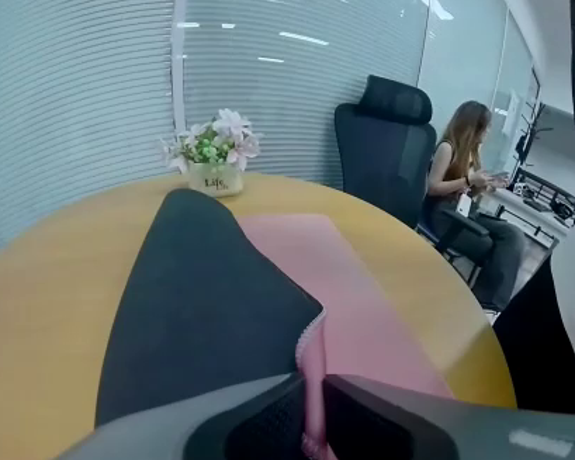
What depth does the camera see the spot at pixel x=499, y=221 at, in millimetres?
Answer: About 763 millimetres
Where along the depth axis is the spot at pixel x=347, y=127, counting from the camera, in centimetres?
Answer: About 84.0 centimetres
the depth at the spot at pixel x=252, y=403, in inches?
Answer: About 2.5 inches
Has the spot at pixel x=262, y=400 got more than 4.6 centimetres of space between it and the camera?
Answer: Yep
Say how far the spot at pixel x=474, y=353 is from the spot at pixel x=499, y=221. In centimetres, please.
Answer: About 107.3 centimetres
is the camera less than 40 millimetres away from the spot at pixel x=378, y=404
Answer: Nope
